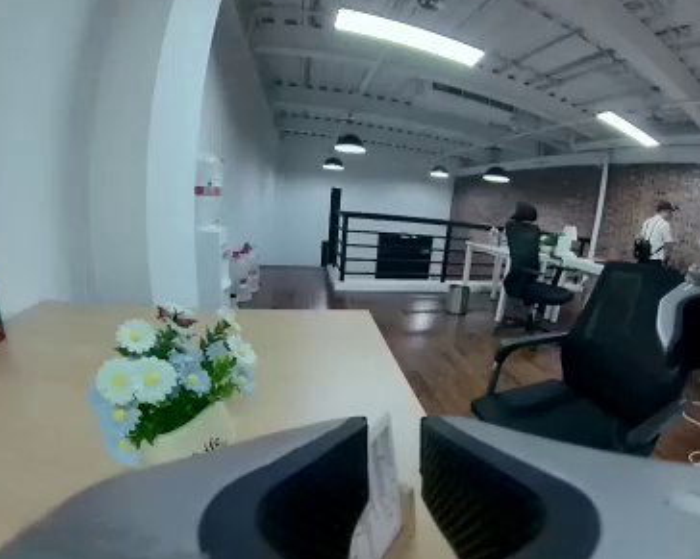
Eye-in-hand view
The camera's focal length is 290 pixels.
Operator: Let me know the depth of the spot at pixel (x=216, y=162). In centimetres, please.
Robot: 163.3
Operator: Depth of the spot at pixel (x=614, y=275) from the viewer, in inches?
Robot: 31.7
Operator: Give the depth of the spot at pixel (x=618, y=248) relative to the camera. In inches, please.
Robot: 116.7
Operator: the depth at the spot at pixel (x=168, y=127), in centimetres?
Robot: 96.9
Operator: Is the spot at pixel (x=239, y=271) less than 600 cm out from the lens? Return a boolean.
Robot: true
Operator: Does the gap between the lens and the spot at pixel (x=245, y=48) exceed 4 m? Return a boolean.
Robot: false
